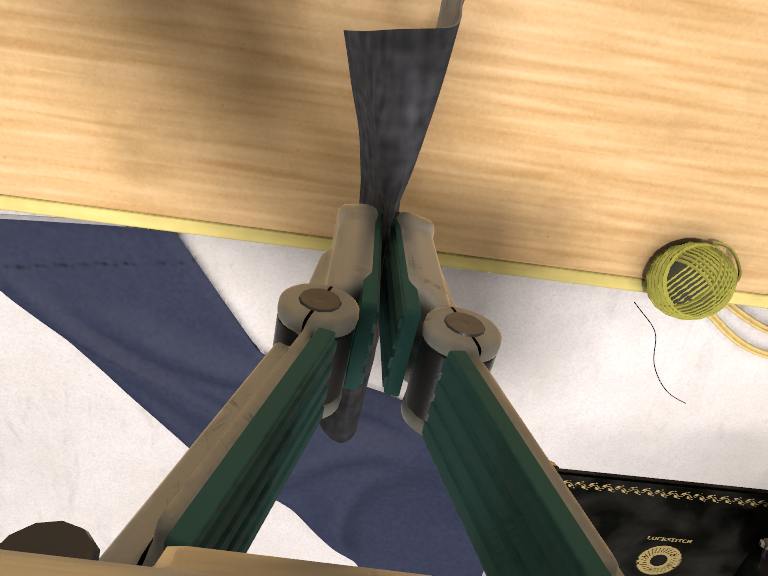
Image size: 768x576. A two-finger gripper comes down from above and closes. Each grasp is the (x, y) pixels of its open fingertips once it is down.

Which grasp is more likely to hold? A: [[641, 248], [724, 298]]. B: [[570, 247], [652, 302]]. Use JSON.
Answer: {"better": "A", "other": "finger_hits_object"}

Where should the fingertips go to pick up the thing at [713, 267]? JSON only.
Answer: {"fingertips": [[634, 311], [742, 226]]}

